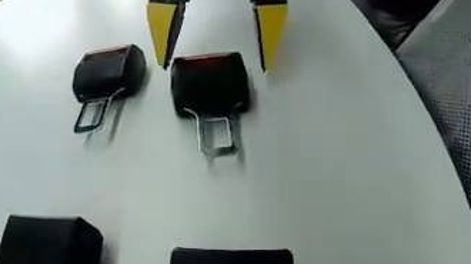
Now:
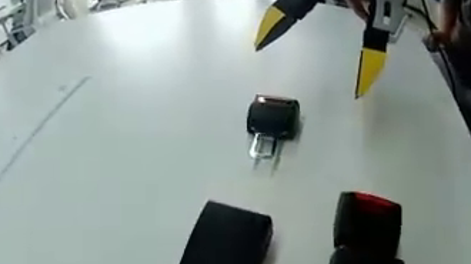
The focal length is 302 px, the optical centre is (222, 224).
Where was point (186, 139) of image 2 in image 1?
[14, 134]
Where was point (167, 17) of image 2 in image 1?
[25, 3]
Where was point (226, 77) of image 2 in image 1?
[67, 46]
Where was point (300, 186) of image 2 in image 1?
[143, 153]
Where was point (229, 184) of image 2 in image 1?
[54, 178]
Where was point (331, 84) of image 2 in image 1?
[194, 19]
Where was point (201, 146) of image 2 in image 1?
[29, 137]
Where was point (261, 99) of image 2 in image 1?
[92, 56]
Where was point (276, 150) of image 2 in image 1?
[111, 114]
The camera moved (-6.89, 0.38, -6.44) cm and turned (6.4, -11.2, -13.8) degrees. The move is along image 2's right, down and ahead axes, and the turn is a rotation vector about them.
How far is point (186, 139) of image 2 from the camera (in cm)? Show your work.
In image 1: (14, 134)
Lens distortion: too large to triangulate
Estimated depth: about 28.7 cm
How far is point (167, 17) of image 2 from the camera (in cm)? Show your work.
In image 1: (25, 3)
Lens distortion: too large to triangulate
Estimated depth: about 53.0 cm
